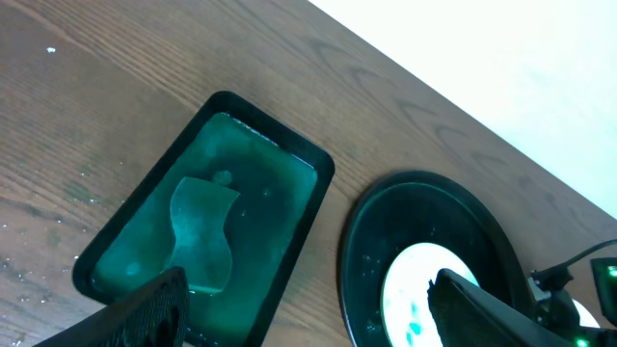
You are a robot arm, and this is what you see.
Operator: Tell me which way, left or right, the TCP should go for the rectangular tray @ (226, 102).
Robot: left
Operator: Give me the depth of the rectangular tray @ (226, 102).
Robot: 41.5 cm
